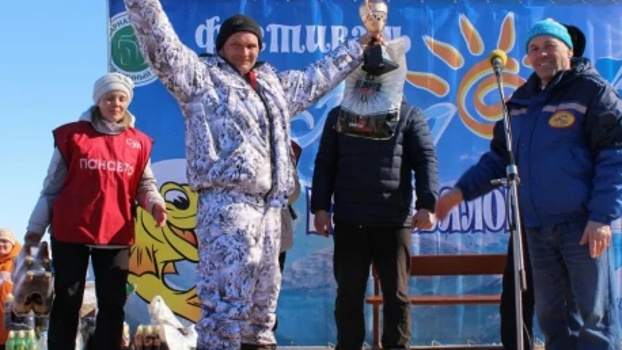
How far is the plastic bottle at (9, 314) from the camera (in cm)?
574.4
